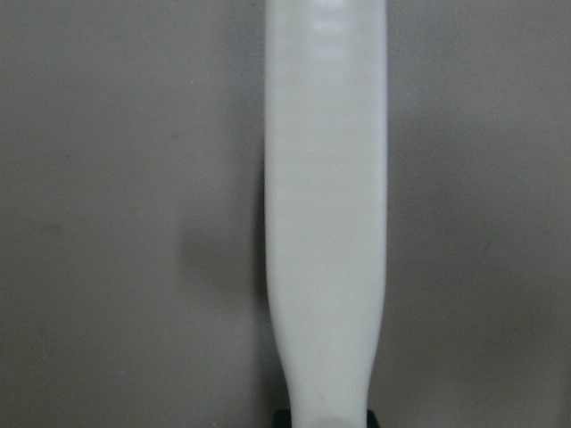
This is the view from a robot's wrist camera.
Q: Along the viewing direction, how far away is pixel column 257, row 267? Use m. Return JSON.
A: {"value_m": 0.228}
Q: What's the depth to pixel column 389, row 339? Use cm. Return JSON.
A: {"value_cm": 22.4}
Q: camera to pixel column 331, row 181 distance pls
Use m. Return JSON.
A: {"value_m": 0.123}
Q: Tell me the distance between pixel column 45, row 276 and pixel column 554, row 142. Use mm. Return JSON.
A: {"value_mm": 291}
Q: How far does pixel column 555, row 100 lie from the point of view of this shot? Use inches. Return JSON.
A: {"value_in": 8.8}
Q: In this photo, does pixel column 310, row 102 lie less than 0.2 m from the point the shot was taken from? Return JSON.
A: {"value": true}
